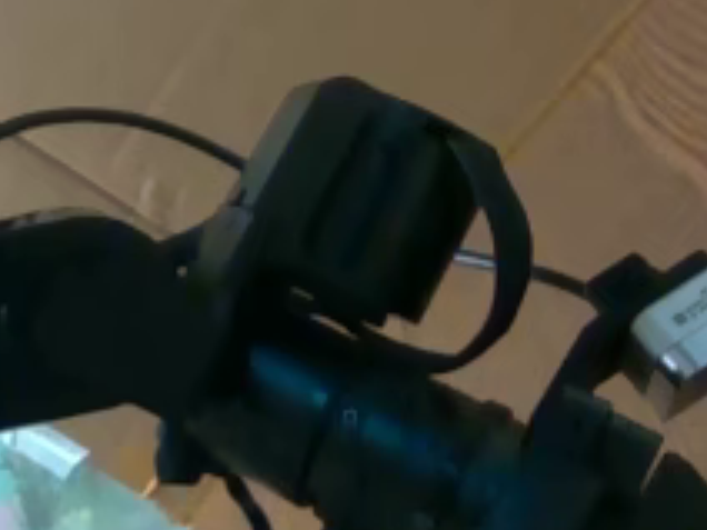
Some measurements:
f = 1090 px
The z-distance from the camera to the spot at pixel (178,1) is 72.7 centimetres.
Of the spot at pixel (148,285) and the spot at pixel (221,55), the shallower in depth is the spot at pixel (148,285).
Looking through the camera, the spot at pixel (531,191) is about 71.5 centimetres away.
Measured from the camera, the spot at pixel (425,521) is 30.6 centimetres away.
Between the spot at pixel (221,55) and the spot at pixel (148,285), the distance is 46.8 centimetres.
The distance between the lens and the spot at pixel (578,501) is 28.9 centimetres.
